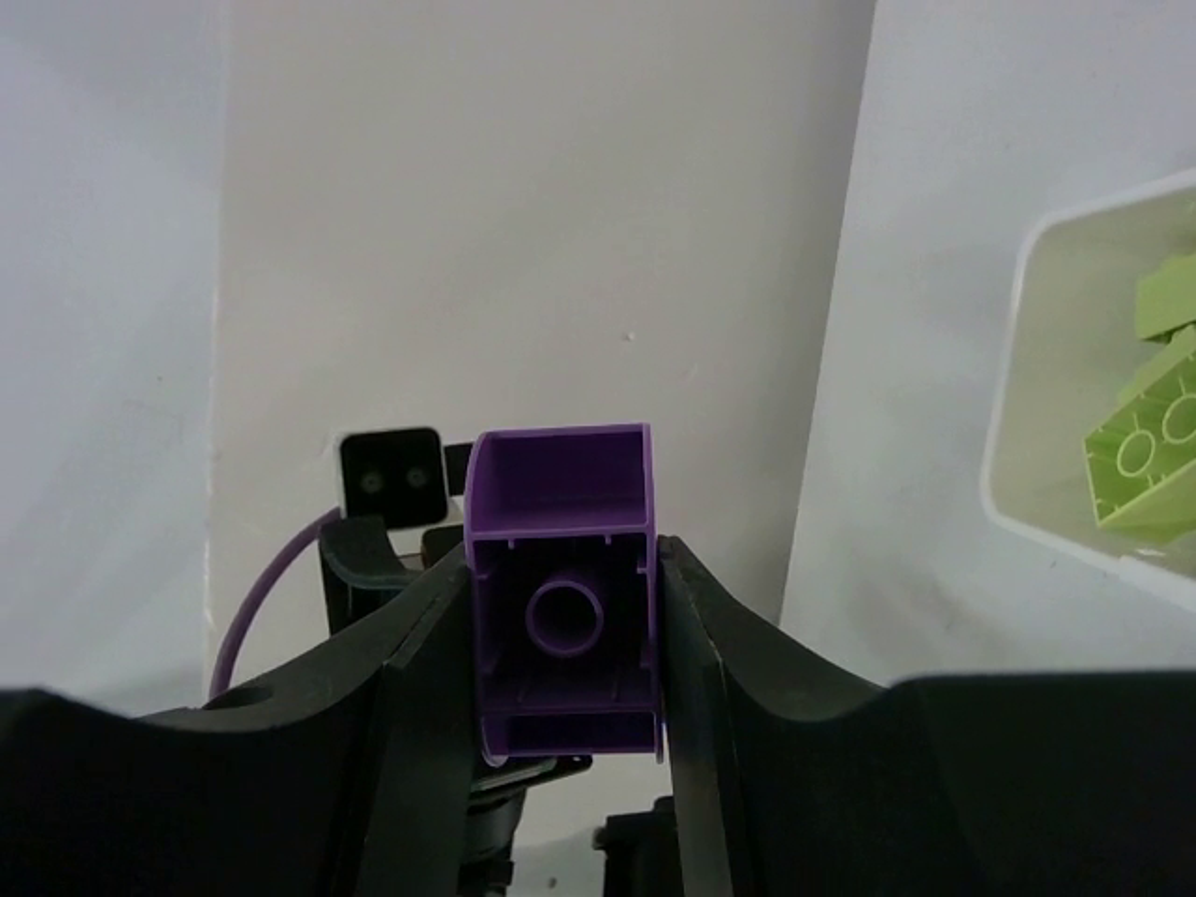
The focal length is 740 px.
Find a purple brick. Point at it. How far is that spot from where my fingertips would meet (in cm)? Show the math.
Where the fingertips would meet: pixel (575, 549), depth ~ 14.9 cm
Purple brick: pixel (557, 499), depth ~ 14.0 cm
Ahead = object depth - fingertip depth = 14.0 - 14.9 = -0.9 cm
Right of the fingertips ~ -0.3 cm
Down from the fingertips ~ -1.1 cm
Straight-line distance = sqrt(ahead**2 + right**2 + down**2) = sqrt((-0.9)**2 + (-0.3)**2 + (-1.1)**2) = 1.5 cm
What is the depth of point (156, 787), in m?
0.042
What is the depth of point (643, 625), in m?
0.130
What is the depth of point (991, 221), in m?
0.371
